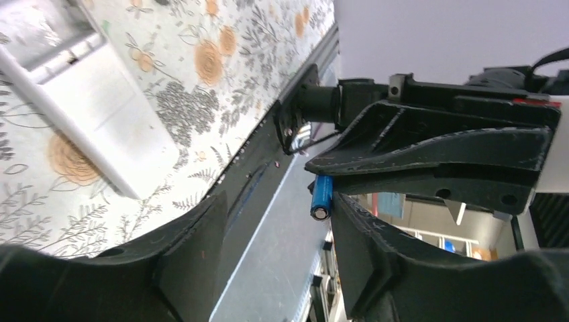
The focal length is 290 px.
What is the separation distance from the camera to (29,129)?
0.154 metres

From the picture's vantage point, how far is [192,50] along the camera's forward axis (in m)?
0.261

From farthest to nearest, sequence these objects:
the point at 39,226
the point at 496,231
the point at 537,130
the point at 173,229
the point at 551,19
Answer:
1. the point at 496,231
2. the point at 551,19
3. the point at 39,226
4. the point at 537,130
5. the point at 173,229

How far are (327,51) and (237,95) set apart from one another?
384 mm

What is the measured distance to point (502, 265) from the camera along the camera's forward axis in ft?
0.126

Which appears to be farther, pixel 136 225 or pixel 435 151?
pixel 136 225

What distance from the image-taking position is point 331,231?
861 millimetres

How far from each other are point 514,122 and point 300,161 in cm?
42.0

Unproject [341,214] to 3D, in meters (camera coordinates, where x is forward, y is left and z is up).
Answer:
(0.125, -0.024, -0.022)

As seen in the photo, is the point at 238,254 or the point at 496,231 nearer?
the point at 238,254

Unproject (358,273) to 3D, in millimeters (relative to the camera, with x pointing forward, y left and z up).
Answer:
(98, -25, -37)

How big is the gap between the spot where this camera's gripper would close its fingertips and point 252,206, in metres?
0.257

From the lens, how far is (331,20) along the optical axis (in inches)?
25.72

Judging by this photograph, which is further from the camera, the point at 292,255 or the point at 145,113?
the point at 292,255

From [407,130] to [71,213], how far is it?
22.2 centimetres

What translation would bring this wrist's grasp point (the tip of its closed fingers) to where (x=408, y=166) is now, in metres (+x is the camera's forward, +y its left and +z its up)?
(0.014, -0.072, 0.018)

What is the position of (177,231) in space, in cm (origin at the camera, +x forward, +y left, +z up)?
(9.0, 3.4, -2.1)

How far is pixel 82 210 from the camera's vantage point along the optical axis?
0.185 metres

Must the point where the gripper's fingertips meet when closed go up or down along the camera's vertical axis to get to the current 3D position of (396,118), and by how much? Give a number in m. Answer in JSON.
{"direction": "up", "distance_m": 0.048}

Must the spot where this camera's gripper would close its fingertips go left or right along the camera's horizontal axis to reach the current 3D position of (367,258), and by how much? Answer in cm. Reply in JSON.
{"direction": "right", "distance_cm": 2.7}

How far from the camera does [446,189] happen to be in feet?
0.556

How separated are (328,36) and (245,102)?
0.381 meters

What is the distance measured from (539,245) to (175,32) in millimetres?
5140

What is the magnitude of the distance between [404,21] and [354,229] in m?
0.689

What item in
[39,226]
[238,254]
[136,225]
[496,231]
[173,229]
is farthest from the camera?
[496,231]

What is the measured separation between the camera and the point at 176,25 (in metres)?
0.240

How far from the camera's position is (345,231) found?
0.388ft
